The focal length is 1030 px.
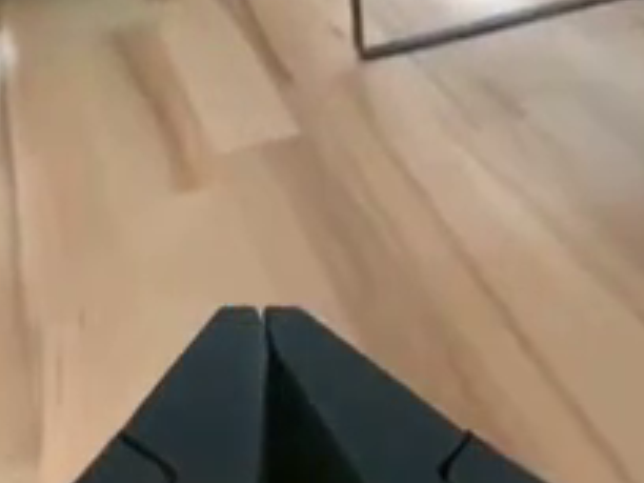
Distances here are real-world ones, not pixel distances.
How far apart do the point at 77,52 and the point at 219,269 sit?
24.3 cm

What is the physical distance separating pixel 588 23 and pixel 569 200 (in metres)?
0.164

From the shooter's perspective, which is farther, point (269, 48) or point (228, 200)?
point (269, 48)

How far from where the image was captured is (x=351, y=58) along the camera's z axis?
535 mm

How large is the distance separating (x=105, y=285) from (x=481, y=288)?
14.1 cm

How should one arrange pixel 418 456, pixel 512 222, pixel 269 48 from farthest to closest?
pixel 269 48, pixel 512 222, pixel 418 456

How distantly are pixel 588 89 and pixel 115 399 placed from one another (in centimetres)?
26.6

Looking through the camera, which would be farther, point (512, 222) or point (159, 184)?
point (159, 184)

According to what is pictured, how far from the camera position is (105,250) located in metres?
0.414

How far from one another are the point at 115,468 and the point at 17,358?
0.313 m

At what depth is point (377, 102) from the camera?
0.495 m

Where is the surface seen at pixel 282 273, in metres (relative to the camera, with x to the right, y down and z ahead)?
(-0.016, 0.012, 0.393)

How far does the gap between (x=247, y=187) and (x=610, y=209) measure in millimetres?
146

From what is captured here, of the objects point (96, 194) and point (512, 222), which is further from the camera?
point (96, 194)

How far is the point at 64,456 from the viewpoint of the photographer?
32.5 cm

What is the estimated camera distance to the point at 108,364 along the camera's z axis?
35.8 cm

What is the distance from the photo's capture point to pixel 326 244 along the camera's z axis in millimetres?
405

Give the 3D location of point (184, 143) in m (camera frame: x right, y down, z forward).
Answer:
(-0.066, -0.046, 0.481)

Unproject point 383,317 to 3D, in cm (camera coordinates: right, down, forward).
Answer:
(2.0, 2.6, 36.8)

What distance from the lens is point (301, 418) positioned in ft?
0.278

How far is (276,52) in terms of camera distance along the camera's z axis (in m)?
0.552

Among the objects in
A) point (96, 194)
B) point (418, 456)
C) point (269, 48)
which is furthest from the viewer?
point (269, 48)

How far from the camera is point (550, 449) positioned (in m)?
0.314
